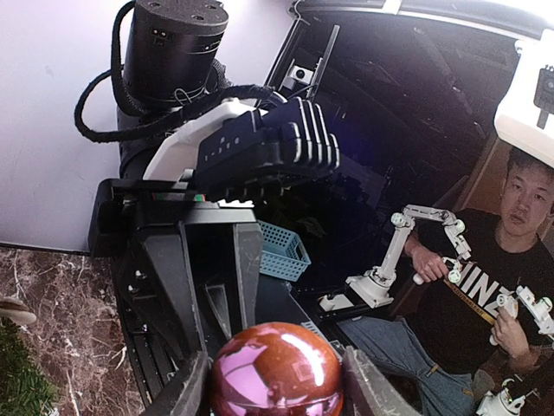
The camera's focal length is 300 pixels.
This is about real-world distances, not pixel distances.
The direct distance between the spot at pixel (284, 157) and the spot at pixel (307, 190) works out to 388.8 centimetres.
The depth of the spot at pixel (307, 190) is 393.7 centimetres.
In the depth comparison of the spot at pixel (284, 157) and the spot at pixel (239, 21), the closer one is the spot at pixel (284, 157).
For the spot at pixel (358, 239) versus the spot at pixel (57, 142), the deeper object is the spot at pixel (358, 239).
The picture puts the spot at pixel (331, 400) at a depth of 7.5 centimetres.
The spot at pixel (358, 239) and the spot at pixel (194, 26) are 391.9 centimetres apart.
In this image, the depth of the spot at pixel (194, 26) is roughly 13.0 centimetres.
